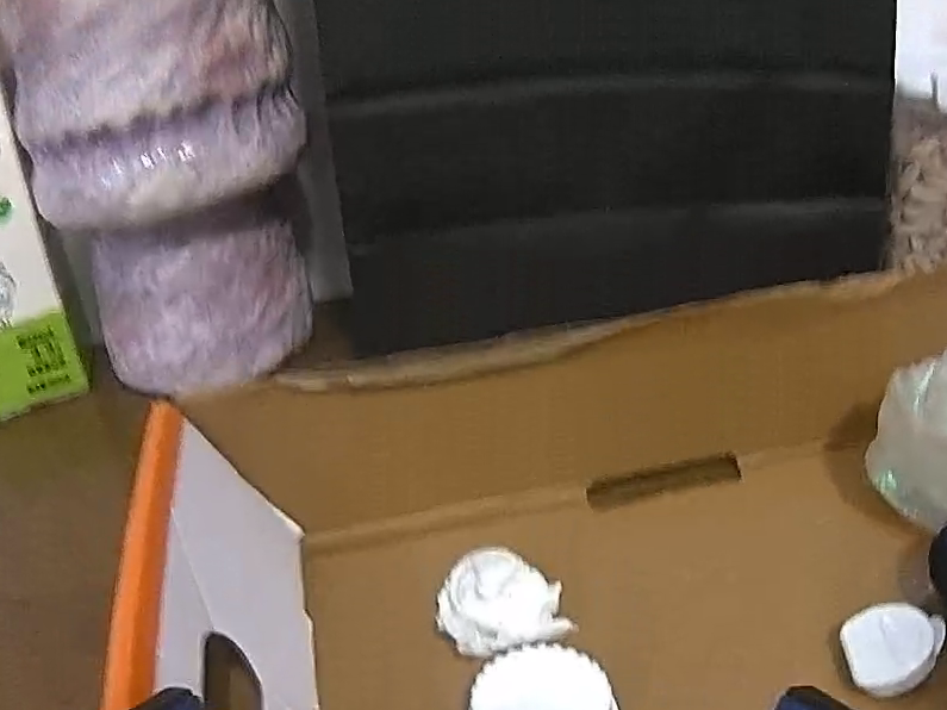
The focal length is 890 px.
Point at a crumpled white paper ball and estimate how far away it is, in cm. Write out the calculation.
Location: (502, 599)
Edges: (436, 615), (559, 584)
Size in pixels = sqrt((559 - 436)^2 + (615 - 584)^2) = 127 px
True size ≈ 3.8 cm
Distance = focal length * true size / size in pixels = 890 * 3.8 / 127 = 26.6 cm
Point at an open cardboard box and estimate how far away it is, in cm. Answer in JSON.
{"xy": [737, 585], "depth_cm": 27.9}
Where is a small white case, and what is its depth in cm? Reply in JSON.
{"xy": [895, 647], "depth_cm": 23.5}
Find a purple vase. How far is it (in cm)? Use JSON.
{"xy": [166, 132], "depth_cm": 33.0}
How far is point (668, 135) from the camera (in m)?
0.367
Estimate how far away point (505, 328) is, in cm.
40.9
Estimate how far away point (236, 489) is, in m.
0.278
